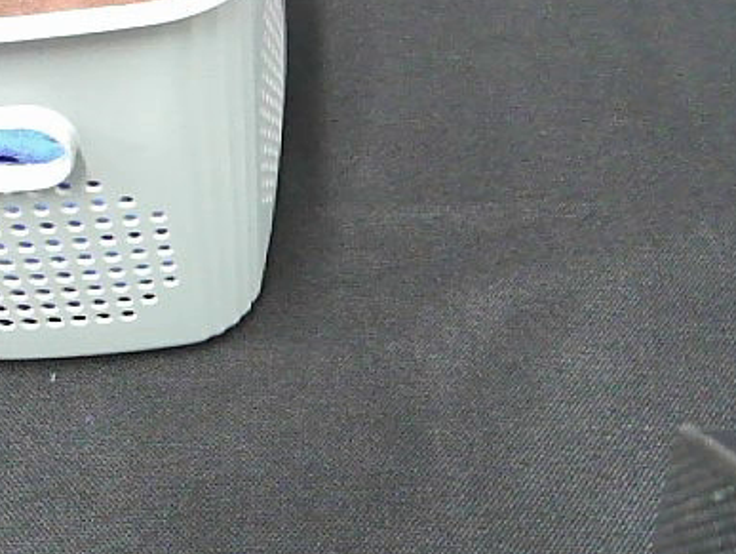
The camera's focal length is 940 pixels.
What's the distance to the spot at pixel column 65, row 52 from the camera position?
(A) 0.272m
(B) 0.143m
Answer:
A
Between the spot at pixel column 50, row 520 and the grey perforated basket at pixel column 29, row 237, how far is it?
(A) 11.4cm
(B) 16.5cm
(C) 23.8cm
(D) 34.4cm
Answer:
A
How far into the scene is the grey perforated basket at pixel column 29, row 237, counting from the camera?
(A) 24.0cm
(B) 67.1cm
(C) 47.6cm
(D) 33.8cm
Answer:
D
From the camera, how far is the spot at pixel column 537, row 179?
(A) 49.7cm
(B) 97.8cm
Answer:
A
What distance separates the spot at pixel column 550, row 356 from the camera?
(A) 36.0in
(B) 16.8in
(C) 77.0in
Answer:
B
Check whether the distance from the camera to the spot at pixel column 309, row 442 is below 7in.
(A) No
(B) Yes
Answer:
A
